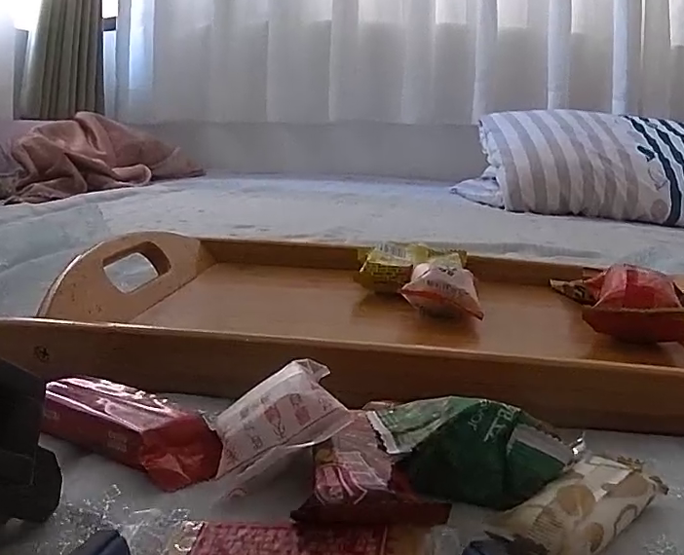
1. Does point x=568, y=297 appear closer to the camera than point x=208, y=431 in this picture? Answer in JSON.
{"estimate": false}
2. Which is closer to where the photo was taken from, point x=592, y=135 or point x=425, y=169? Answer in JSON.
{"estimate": "point x=592, y=135"}
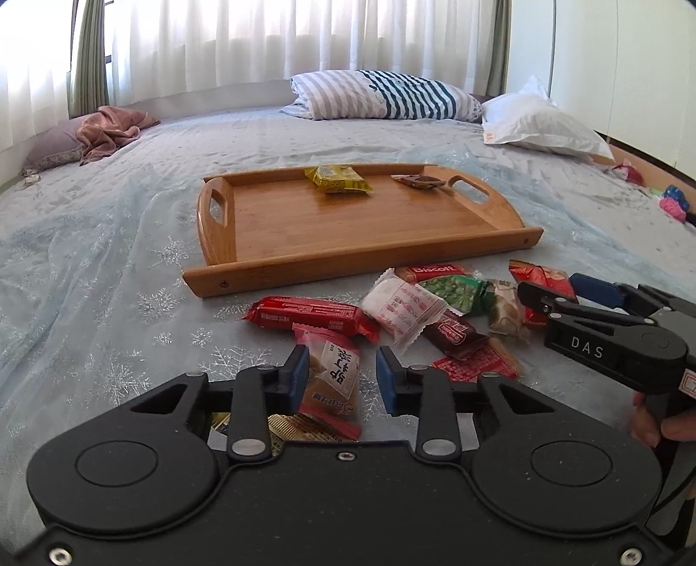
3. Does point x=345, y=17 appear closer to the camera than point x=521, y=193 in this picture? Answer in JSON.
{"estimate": false}
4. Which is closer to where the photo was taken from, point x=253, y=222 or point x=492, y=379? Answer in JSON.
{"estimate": "point x=492, y=379"}
